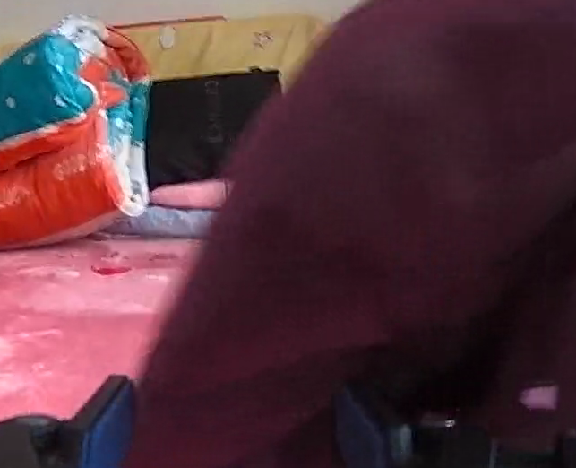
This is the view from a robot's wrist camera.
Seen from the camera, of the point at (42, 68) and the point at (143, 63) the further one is the point at (143, 63).
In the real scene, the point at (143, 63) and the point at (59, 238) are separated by 0.51 metres, point to point.
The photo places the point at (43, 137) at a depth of 1.26 metres.
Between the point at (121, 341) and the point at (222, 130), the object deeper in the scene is the point at (222, 130).
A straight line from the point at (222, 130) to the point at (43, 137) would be 0.41 metres long.
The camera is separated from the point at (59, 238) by 1.37 metres.
